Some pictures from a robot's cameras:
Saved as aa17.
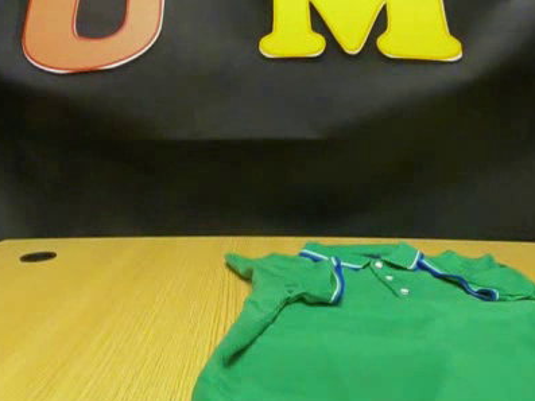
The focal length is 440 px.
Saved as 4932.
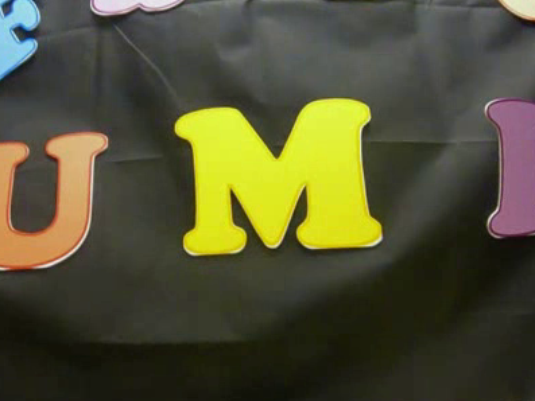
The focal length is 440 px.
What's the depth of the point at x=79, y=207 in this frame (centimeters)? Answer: roughly 70.0 centimeters
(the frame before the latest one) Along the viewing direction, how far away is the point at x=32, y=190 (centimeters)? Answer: roughly 68.0 centimeters
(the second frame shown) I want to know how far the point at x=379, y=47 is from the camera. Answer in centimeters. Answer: roughly 80.3 centimeters
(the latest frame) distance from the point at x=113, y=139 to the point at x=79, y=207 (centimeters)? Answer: roughly 15.2 centimeters
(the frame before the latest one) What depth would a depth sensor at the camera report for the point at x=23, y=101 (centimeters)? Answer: roughly 65.8 centimeters
